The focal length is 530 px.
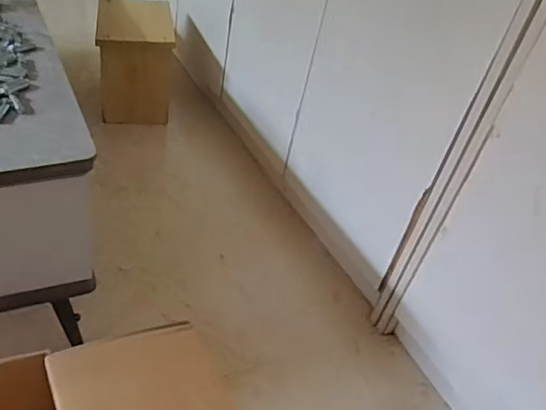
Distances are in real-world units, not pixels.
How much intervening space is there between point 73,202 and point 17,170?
0.212 meters

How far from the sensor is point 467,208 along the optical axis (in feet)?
2.984

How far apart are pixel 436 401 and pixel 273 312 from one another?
34.8 centimetres

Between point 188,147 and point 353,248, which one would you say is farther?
point 188,147

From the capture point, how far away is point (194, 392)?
64.0 cm

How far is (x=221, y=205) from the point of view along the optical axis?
4.608ft

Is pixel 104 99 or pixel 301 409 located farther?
pixel 104 99

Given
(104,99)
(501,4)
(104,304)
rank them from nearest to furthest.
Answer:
(501,4), (104,304), (104,99)

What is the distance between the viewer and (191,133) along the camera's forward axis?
1687 millimetres

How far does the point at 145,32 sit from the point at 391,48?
725 mm

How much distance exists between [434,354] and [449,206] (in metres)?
0.285

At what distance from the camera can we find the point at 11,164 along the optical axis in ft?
2.104

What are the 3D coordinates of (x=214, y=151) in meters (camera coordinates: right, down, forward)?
(-0.188, -0.162, 1.635)

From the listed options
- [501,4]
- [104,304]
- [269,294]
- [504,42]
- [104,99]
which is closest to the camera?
[504,42]

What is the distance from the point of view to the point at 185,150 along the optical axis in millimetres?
1617

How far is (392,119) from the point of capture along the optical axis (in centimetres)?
113.4

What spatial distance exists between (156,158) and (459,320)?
0.955 metres

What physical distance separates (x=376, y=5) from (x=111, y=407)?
85.7cm

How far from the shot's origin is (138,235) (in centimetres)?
123.5

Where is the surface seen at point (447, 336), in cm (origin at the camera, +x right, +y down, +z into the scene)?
(29.6, 23.1, 99.0)

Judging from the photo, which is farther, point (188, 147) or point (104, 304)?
point (188, 147)

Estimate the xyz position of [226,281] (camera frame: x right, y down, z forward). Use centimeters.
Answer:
(-10.9, 17.2, 118.6)

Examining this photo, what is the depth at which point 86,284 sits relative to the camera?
2.826 ft
